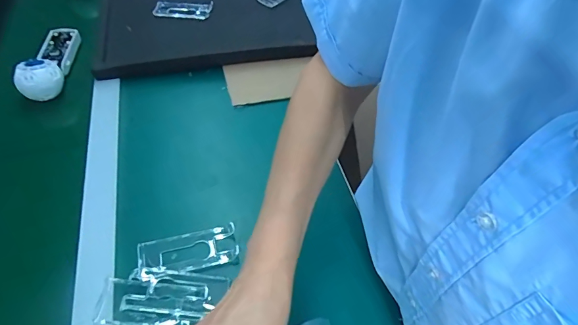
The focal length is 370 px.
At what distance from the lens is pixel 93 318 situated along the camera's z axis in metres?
0.380

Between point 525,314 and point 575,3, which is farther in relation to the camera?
point 525,314

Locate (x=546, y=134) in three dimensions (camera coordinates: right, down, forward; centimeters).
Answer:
(11.1, -1.3, 16.6)

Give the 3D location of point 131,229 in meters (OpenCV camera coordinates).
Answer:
(-0.184, 0.077, 0.434)

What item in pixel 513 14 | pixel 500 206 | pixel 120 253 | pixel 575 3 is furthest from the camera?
pixel 120 253

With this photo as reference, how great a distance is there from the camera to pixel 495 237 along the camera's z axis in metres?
0.210

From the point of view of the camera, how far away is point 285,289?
0.941 feet

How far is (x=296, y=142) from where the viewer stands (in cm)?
33.2

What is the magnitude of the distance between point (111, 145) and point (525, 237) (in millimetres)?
574

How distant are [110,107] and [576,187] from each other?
61.6 centimetres

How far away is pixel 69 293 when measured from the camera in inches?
28.63

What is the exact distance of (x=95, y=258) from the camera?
425 millimetres

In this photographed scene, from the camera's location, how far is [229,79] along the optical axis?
23.99 inches

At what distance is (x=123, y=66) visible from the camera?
0.593 m

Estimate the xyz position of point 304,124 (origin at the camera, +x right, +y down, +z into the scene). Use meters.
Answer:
(0.013, -0.035, 0.336)

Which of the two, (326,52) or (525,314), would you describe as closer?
(525,314)

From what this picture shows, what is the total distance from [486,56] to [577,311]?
12.4cm

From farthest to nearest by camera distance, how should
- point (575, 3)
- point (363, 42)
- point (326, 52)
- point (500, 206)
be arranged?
point (326, 52), point (363, 42), point (500, 206), point (575, 3)

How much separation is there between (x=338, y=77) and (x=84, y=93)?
1.615 feet

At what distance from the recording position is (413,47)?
0.755 ft

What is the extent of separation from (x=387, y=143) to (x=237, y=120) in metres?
0.322

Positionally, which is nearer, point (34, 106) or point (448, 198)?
point (448, 198)

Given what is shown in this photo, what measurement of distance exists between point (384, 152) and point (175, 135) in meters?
0.340
